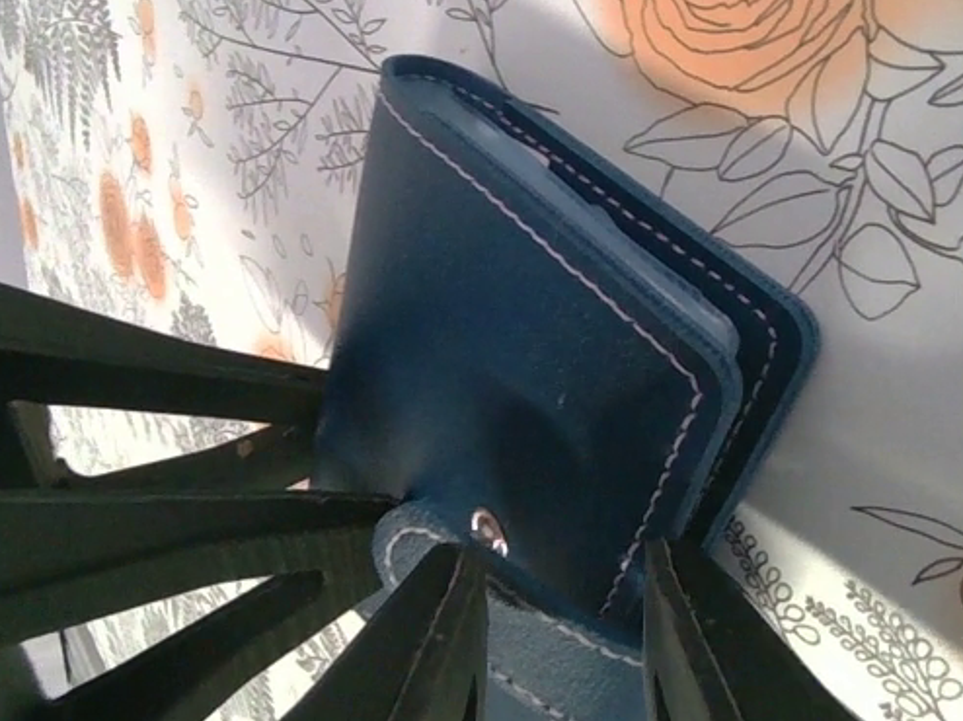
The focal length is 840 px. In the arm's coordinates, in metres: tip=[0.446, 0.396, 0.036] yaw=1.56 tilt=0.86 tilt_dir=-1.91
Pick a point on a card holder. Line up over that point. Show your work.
Card holder: pixel (564, 382)
Where the gripper would land: (612, 568)
Error right in the picture ≈ -0.008 m
Error up in the picture ≈ 0.021 m
Picture right, in the arm's axes = (cos(yaw), sin(yaw)) = (cos(1.56), sin(1.56)) = (0.011, 1.000)
Picture up, in the arm's axes = (-sin(yaw), cos(yaw)) = (-1.000, 0.011)
Move = error right × picture right + error up × picture up = -0.008 × (0.011, 1.000) + 0.021 × (-1.000, 0.011) = (-0.021, -0.008) m
Target = tip + move = (0.446, 0.396) + (-0.021, -0.008) = (0.425, 0.388) m
Length of the move = √((-0.021)² + (-0.008)²) = 0.022 m
Lined up before the move (within 0.02 m)? 0.022 ≥ 0.02, so no
